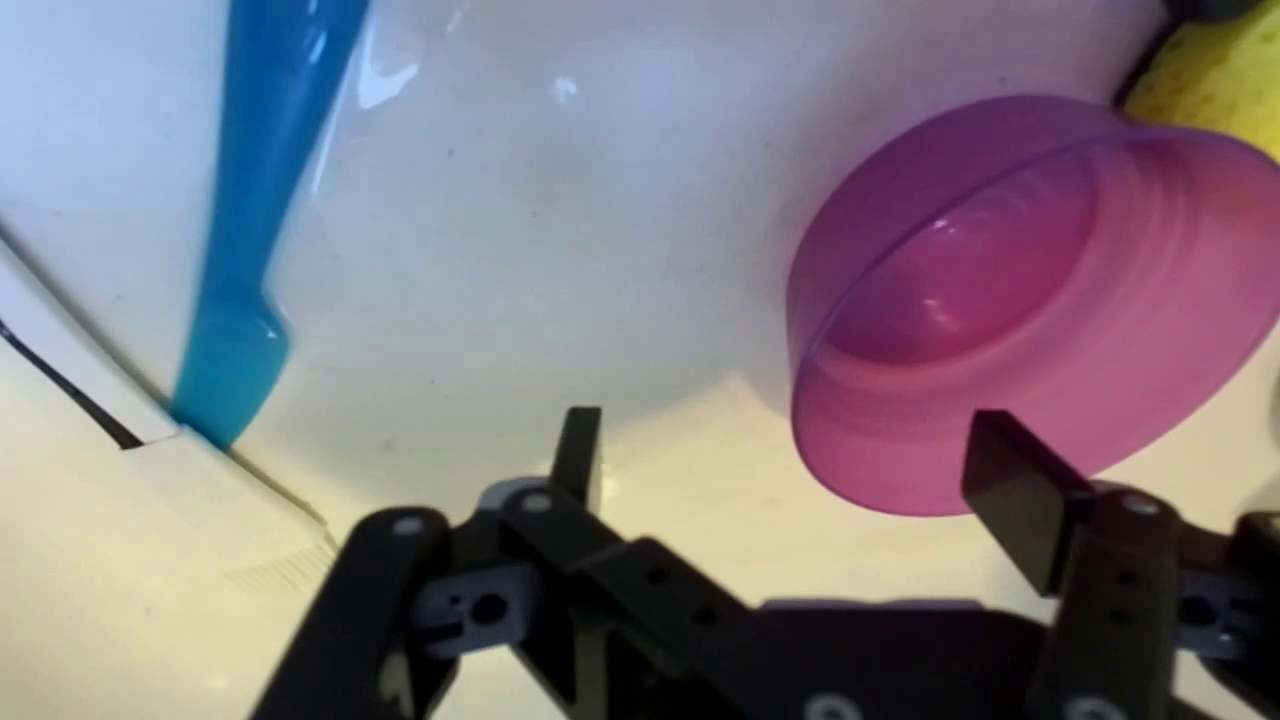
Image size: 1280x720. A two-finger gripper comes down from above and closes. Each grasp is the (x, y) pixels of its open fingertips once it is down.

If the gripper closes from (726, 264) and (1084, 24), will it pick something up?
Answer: Yes

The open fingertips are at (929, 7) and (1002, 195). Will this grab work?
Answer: Yes

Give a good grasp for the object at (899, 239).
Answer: [[845, 49], [927, 239]]

